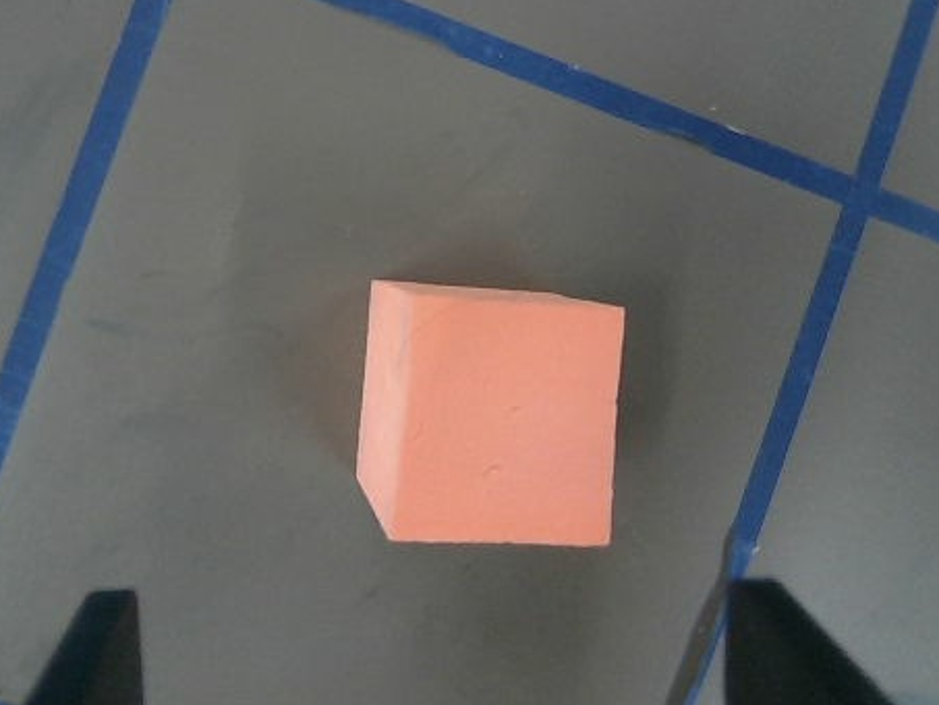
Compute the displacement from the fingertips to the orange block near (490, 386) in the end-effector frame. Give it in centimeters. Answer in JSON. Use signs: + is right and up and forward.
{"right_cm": 2.2, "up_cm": 1.7, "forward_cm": 8.5}
